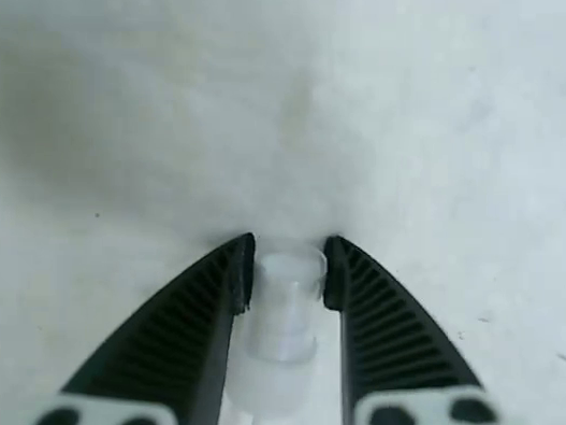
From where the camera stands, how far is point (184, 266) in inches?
6.10

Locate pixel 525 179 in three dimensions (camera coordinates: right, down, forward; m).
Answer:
(0.071, -0.010, 0.140)

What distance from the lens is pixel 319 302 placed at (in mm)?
147

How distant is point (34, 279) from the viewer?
160mm

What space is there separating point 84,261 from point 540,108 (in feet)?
0.47

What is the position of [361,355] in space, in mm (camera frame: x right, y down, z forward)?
(16, 29, 98)

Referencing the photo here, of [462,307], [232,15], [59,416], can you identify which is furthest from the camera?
[462,307]

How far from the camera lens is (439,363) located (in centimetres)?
9.2

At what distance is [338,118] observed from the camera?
0.436ft

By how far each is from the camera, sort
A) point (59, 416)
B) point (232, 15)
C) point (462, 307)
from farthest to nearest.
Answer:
point (462, 307)
point (232, 15)
point (59, 416)

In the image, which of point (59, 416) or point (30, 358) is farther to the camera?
point (30, 358)

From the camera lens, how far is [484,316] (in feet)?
0.53

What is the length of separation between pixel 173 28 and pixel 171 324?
7.3 centimetres

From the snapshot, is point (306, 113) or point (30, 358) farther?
point (30, 358)

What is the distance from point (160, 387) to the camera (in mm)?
90

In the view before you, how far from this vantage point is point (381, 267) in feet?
0.41

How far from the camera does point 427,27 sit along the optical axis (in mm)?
122

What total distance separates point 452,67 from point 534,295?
0.08 meters

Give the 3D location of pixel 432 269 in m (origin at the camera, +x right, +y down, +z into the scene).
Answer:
(0.048, 0.018, 0.154)

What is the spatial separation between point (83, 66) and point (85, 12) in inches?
0.53

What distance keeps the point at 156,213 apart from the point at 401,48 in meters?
0.08
